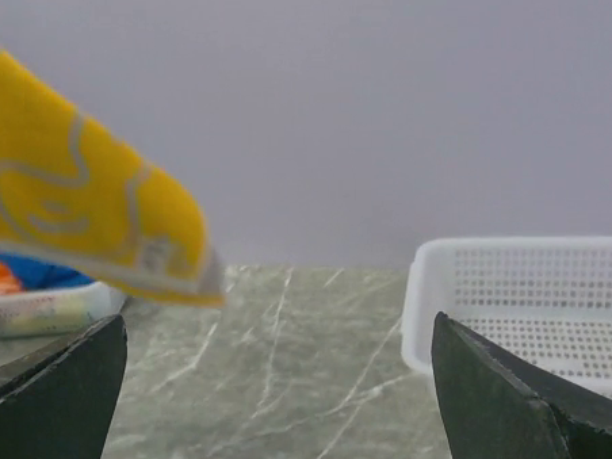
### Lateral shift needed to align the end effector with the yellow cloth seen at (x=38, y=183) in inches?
8.3 in left.

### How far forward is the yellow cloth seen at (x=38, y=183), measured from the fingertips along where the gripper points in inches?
9.9 in.

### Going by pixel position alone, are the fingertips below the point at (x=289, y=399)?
No.

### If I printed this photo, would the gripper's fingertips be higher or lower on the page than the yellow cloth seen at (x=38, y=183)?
Lower.

